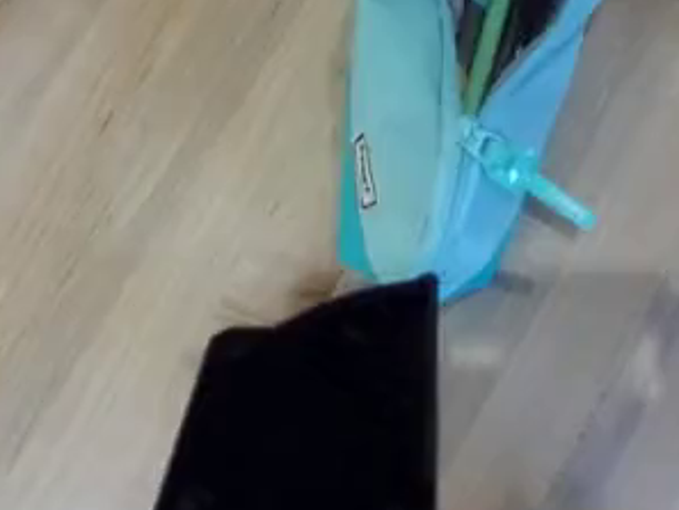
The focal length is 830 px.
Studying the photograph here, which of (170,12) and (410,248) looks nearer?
(410,248)

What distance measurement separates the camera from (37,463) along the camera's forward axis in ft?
1.402

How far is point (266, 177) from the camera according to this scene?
0.428 metres

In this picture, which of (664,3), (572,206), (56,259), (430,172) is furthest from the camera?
(56,259)

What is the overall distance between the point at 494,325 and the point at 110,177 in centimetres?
20.9

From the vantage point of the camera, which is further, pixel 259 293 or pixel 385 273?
pixel 259 293

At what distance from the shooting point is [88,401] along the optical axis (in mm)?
427

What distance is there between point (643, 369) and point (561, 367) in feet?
0.130

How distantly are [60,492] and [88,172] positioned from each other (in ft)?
0.517

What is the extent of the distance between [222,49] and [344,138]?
80 mm

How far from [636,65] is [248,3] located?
204mm

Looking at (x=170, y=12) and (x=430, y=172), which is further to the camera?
(x=170, y=12)

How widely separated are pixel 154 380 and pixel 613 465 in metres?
0.226

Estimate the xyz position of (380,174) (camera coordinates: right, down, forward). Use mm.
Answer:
(19, -36, 369)

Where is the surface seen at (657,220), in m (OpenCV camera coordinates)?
(0.157, -0.017, 0.396)

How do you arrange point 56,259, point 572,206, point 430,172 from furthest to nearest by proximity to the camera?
1. point 56,259
2. point 572,206
3. point 430,172

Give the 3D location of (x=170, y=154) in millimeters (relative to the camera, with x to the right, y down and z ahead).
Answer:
(-85, -52, 437)

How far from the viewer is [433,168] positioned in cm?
34.0

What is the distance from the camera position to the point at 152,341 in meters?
0.426

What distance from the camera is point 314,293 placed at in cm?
41.7

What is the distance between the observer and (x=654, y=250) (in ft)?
1.294

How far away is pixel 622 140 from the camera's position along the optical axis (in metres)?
0.403

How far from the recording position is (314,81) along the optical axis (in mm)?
430
